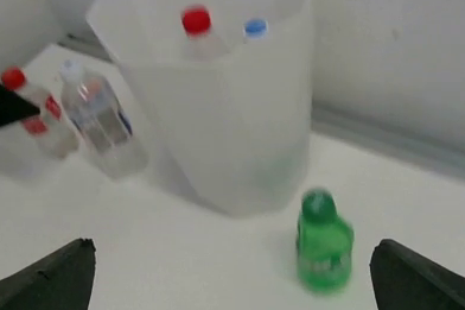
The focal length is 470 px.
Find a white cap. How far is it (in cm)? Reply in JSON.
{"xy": [72, 73], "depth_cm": 55.6}
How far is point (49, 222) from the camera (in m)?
0.678
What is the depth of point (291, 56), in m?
0.400
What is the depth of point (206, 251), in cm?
60.1
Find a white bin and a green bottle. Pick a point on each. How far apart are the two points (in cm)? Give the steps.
White bin: at (230, 114), depth ~ 42.2 cm
Green bottle: at (325, 235), depth ~ 43.9 cm
Gap across the image ~ 14.2 cm
Depth gap = 43.9 - 42.2 = 1.7 cm
Total distance = sqrt(gap across the image**2 + depth gap**2) = sqrt(14.2**2 + 1.7**2) = 14.3 cm
